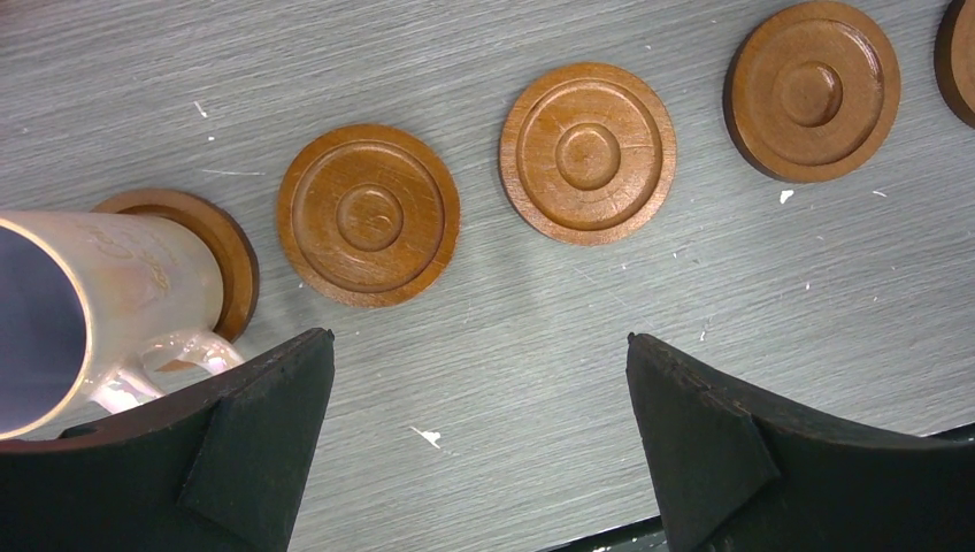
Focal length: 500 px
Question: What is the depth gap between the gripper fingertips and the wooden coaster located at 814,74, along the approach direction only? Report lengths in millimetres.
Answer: About 214 mm.

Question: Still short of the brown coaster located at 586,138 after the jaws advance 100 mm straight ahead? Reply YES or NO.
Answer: YES.

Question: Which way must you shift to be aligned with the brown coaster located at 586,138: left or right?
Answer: Right!

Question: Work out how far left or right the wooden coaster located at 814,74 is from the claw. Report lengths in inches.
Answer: I'd say 8.2 in to the right.

